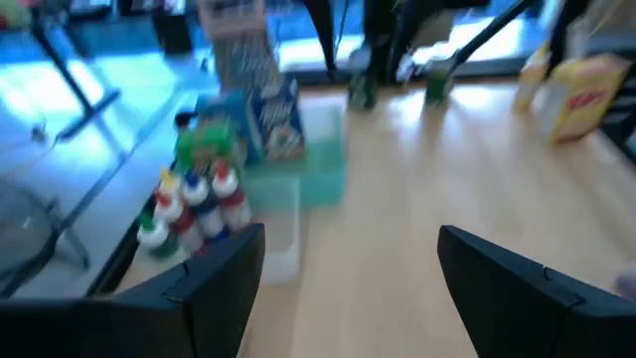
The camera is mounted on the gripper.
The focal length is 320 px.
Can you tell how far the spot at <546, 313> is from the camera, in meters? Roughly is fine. 0.06 m or so.
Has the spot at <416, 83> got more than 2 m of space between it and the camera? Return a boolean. False
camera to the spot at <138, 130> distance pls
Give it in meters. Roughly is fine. The spot at <138, 130> sits about 2.34 m away.
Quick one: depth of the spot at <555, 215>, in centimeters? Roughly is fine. Roughly 42 cm from the viewpoint.
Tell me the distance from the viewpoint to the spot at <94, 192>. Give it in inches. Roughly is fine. About 73 in from the camera.
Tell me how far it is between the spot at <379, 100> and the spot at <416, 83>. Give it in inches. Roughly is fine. Close to 5 in.
